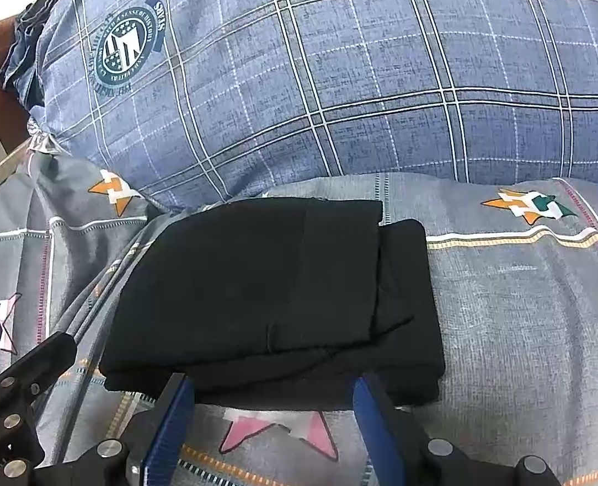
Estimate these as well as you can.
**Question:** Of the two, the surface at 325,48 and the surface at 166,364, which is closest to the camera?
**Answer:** The surface at 166,364.

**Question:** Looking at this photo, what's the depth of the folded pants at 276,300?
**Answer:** About 194 millimetres.

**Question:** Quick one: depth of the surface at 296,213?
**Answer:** About 239 millimetres.

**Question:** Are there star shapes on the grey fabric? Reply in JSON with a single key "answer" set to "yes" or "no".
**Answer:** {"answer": "yes"}

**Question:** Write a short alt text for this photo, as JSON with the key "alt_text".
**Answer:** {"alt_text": "A robot gripper in front of a folded black cloth item on a patterned bed cover, with blue plaid fabric behind it."}

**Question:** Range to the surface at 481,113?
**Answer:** About 337 millimetres.

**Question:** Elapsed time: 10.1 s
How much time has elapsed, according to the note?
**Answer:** The elapsed time is 10.1 seconds.

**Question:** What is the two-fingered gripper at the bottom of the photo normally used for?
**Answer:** Grasping and holding objects

